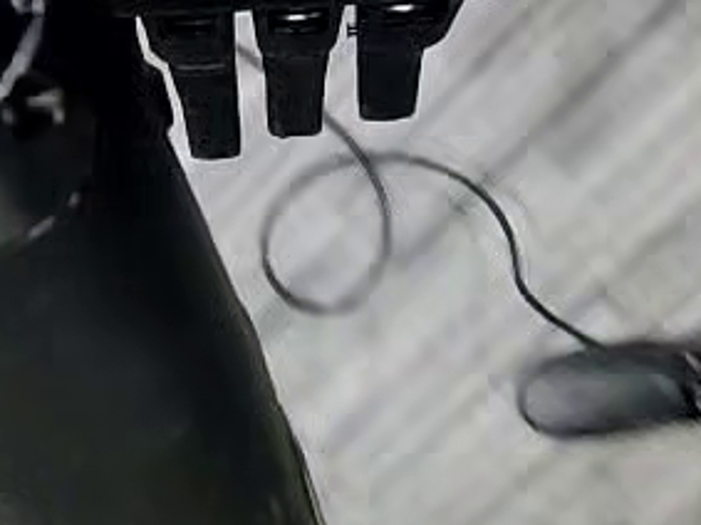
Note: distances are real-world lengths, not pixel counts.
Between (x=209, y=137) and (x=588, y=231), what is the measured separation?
59.1 centimetres

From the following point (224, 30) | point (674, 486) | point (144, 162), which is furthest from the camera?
point (674, 486)

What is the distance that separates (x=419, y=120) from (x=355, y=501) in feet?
1.153

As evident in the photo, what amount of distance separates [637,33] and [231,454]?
674 mm

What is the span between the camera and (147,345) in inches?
3.24

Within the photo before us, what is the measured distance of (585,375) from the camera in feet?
2.231

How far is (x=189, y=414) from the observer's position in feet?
0.289

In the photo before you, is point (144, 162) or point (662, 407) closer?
point (144, 162)

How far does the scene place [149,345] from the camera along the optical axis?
0.083 meters

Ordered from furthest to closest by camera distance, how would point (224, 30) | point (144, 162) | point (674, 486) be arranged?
point (674, 486) > point (224, 30) > point (144, 162)

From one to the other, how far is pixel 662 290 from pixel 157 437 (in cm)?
66.7

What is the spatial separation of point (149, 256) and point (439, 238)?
0.613m

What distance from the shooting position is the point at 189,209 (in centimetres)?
8.9

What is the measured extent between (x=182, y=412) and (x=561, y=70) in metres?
0.658

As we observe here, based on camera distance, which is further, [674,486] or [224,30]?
[674,486]

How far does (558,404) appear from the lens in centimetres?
68.1

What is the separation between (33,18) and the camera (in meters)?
0.062

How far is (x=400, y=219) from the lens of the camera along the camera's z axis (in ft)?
2.259

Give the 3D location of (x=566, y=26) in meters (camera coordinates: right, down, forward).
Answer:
(0.183, -0.208, 0.683)

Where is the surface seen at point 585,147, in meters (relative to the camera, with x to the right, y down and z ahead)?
(0.198, -0.102, 0.688)

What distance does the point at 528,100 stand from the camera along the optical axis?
69.0cm

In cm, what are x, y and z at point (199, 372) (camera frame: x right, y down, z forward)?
(-1.8, 1.3, 8.8)

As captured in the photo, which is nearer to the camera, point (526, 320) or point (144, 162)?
point (144, 162)
